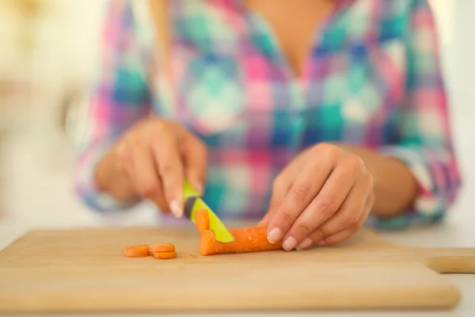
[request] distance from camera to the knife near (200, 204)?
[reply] Estimated at 0.749 metres.
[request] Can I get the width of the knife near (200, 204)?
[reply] That'd be about 0.020 metres.
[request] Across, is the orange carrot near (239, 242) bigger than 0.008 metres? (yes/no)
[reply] yes
